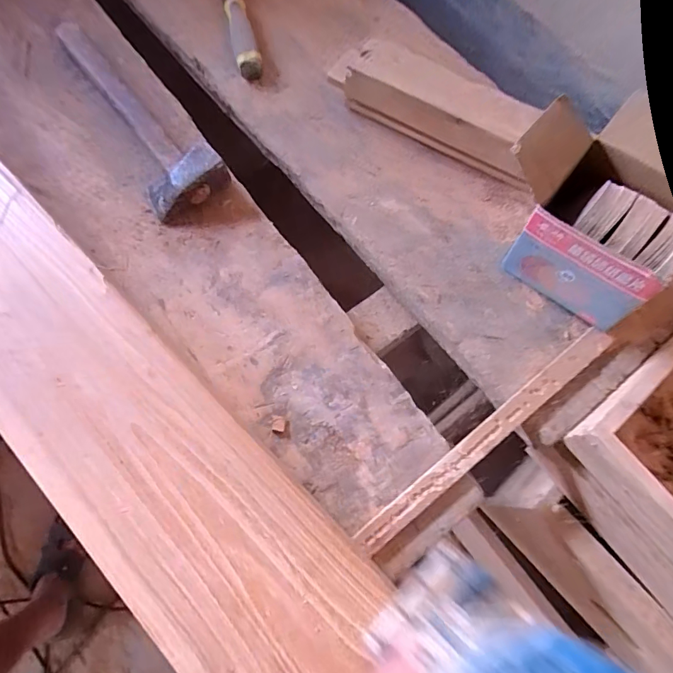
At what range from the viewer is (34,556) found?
1.02 metres

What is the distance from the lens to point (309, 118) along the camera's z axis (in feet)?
1.91

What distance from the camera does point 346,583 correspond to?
315mm

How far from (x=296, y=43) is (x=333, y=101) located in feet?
0.44

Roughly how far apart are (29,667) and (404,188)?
46.51 inches

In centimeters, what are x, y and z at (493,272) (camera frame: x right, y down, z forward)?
(17.6, -7.2, 50.1)

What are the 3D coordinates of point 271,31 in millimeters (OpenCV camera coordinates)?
(-94, -439, 642)

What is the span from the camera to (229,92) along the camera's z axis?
1.959ft

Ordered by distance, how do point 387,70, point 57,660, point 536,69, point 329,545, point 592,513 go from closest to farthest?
point 329,545
point 592,513
point 387,70
point 536,69
point 57,660

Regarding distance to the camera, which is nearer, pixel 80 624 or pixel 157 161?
pixel 157 161

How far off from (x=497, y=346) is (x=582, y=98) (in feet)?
1.31

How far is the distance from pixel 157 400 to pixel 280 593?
0.17 m

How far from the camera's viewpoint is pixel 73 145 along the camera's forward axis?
564mm

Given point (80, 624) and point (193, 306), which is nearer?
point (193, 306)

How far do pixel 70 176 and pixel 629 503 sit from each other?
27.70 inches

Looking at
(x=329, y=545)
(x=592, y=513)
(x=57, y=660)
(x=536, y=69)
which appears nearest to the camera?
(x=329, y=545)

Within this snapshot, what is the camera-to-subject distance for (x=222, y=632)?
12.01 inches

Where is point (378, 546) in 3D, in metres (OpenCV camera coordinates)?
(0.037, 0.185, 0.393)

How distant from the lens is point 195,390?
1.179 ft

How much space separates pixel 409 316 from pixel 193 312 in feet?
0.79

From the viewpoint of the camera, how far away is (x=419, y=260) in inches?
19.78

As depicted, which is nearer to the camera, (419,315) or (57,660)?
(419,315)

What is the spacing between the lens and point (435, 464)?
421mm
